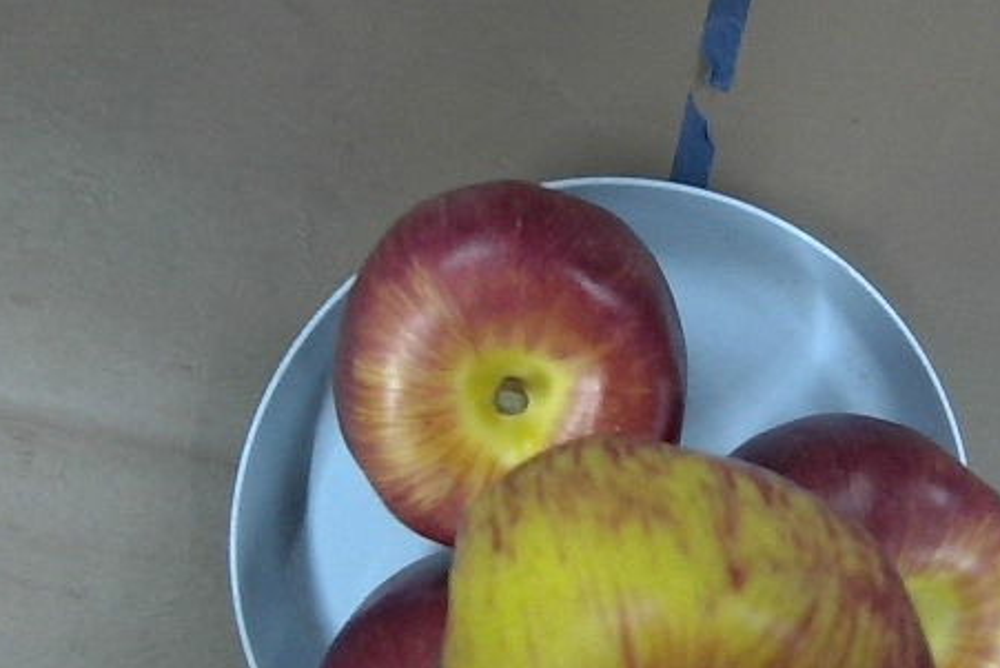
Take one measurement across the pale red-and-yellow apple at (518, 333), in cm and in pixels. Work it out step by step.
Physical size ≈ 7.0 cm
Edge pixels: (339, 416), (660, 269)
Size in pixels = √((660 - 339)² + (416 - 269)²) = 353 px
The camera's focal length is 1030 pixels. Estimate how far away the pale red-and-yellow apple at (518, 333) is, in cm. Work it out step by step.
Depth = focal length · physical size / size in pixels = 1030 · 7.0 / 353 = 20.4 cm
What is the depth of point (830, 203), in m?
0.265
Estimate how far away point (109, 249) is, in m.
0.259
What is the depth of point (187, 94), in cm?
25.6
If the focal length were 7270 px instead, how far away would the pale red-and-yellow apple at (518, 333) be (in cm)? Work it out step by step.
Depth = focal length · physical size / size in pixels = 7270 · 7.0 / 353 = 144.2 cm
